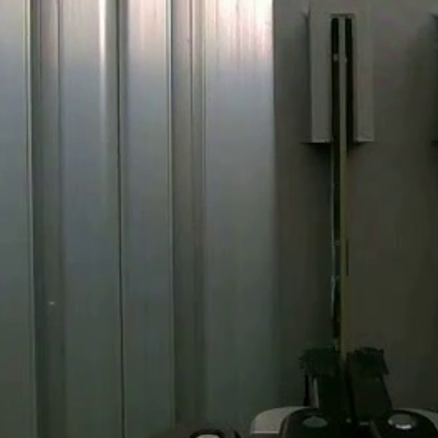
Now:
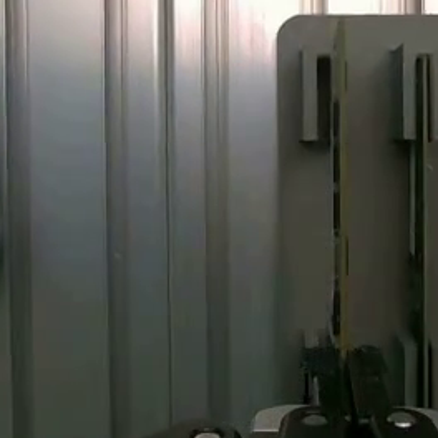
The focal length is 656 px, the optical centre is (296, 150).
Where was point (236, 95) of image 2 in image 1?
[215, 81]
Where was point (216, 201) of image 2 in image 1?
[189, 229]
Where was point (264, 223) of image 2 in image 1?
[256, 260]
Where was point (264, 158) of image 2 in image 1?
[256, 168]
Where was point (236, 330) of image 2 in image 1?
[217, 412]
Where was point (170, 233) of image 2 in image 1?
[123, 274]
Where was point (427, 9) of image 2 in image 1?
out of view
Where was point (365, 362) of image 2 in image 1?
on the gripper
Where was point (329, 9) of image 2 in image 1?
out of view
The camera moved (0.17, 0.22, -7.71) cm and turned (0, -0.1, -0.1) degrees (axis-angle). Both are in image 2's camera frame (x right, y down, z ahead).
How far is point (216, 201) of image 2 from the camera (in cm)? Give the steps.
In image 1: (189, 229)
Lens distortion: small
With the camera's turn undone = (189, 229) rotated by (0, 0.1, 0.1) degrees = (190, 229)
Disparity in y = 229 - 201 = 28 px
Pixels from centre = 229 - 150 = 79 px
Depth = (focal length * move down - pixels from centre * move ahead) / disparity = (656 * 0.22 - 79 * (-7.71)) / 28 = (144.32 - (-609.09)) / 28 = 753.41 / 28 = 26.9 cm
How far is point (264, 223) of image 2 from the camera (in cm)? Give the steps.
In image 1: (256, 260)
Lens distortion: small
With the camera's turn undone = (256, 260) rotated by (0, 0.1, 0.1) degrees = (257, 260)
Disparity in y = 260 - 223 = 37 px
Pixels from centre = 260 - 150 = 110 px
Depth = (focal length * move down - pixels from centre * move ahead) / disparity = (656 * 0.22 - 110 * (-7.71)) / 37 = (144.32 - (-848.1)) / 37 = 992.42 / 37 = 26.8 cm
